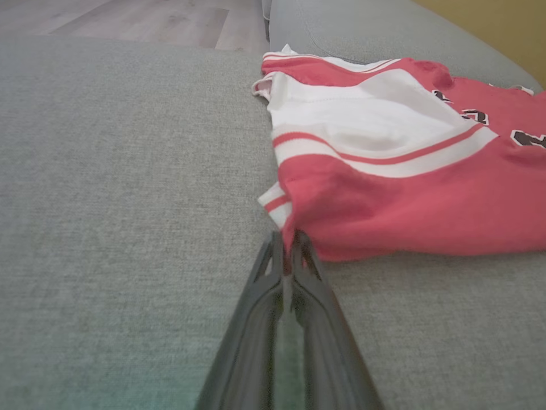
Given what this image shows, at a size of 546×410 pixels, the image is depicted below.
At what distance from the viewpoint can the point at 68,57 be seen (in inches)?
9.19

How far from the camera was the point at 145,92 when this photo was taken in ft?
0.644

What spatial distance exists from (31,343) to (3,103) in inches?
6.47

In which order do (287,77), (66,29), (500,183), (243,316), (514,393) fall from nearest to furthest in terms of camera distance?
(243,316), (514,393), (500,183), (287,77), (66,29)

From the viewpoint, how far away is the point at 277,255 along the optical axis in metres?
0.088

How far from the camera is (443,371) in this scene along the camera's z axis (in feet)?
0.305

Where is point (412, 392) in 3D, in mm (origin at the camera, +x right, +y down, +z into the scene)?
(47, 64, 88)

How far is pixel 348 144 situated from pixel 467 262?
84 millimetres

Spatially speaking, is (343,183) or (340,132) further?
(340,132)

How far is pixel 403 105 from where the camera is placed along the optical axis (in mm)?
180

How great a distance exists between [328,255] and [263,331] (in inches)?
2.25

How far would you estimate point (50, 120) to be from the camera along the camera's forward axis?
6.43 inches

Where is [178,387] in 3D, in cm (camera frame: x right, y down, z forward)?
(-2.9, 5.6, 8.3)

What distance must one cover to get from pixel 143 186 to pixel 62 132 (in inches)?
2.62

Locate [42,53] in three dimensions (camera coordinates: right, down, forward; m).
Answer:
(-0.195, -0.128, 0.239)

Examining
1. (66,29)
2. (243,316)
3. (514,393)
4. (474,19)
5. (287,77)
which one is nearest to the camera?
(243,316)

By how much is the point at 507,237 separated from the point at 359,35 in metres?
0.518

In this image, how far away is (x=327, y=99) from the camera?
18.9 cm

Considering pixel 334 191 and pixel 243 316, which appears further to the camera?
pixel 334 191

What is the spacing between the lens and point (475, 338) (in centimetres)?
10.2

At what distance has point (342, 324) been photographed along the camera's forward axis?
0.211ft

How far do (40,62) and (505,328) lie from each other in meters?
0.346

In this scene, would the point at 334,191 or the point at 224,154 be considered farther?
the point at 224,154
